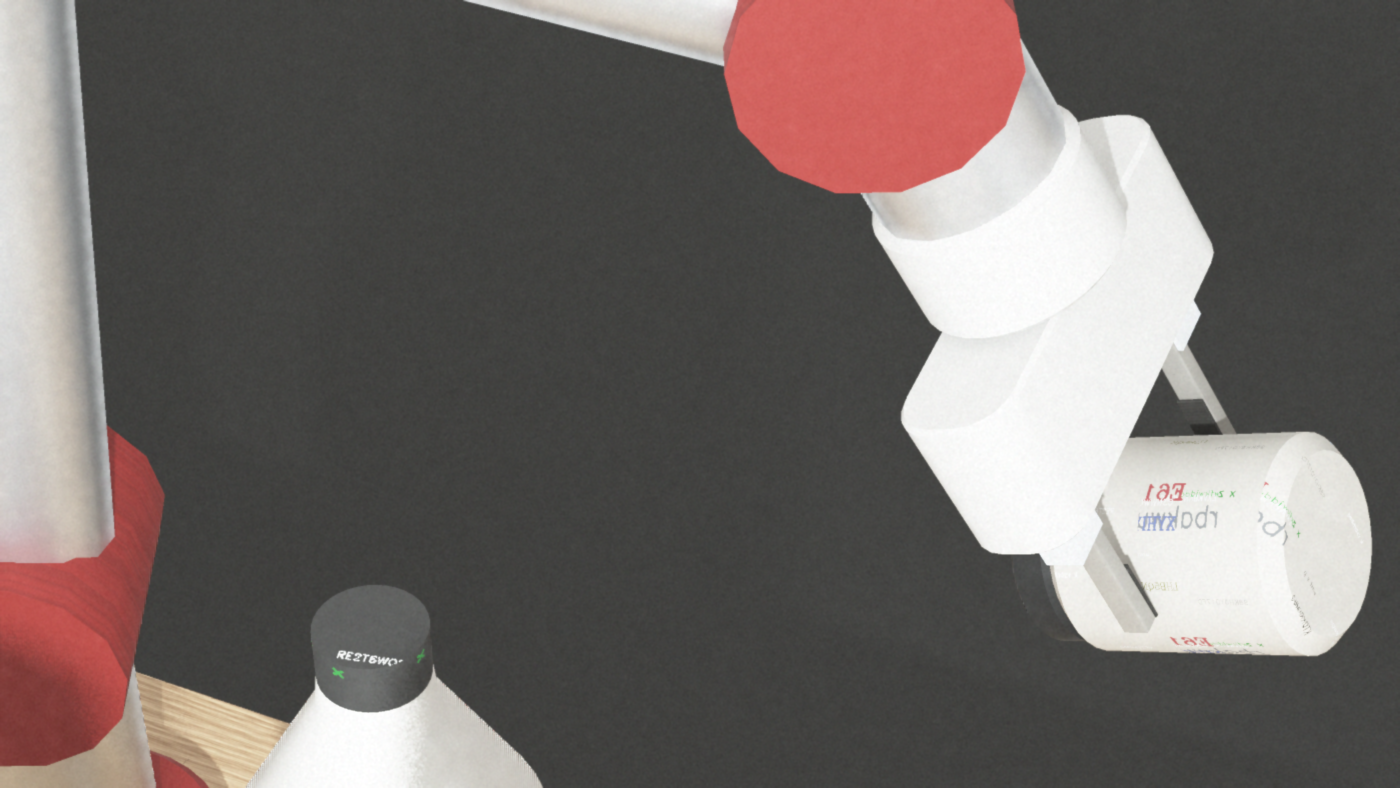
What's the 3D distance the spot at x=786, y=285 to the jar @ x=1220, y=548? No need to be exact. Answer: Approximately 1.46 meters.
From the camera, how far is the jar @ x=1220, y=548? No need to be exact. Answer: Approximately 0.82 meters.
Is the separation between the spot at x=126, y=719 and the camera under 0.5 meters? (yes/no) Answer: No.
How far back from the lens is the spot at x=786, y=285? No need to be exact. Answer: Approximately 2.28 meters.
